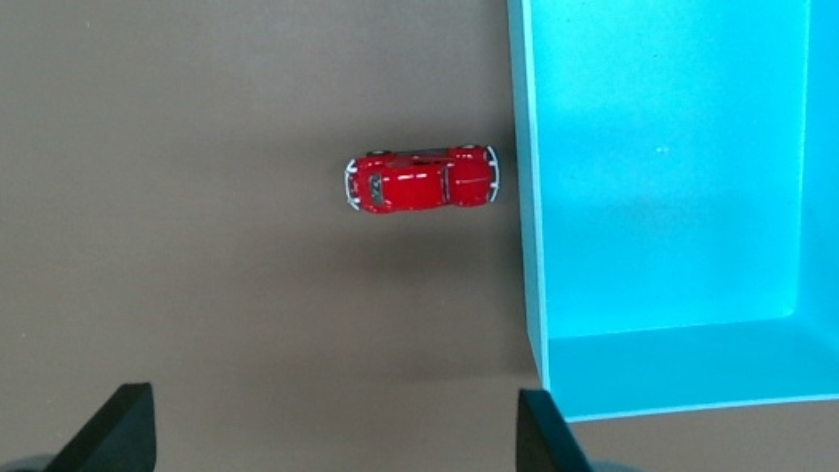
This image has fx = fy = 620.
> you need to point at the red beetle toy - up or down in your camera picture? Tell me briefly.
Nudge it up.
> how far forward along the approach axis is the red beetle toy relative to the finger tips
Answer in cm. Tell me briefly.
28.1 cm forward.
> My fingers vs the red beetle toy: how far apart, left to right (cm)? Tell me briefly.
Maybe 4.2 cm right.
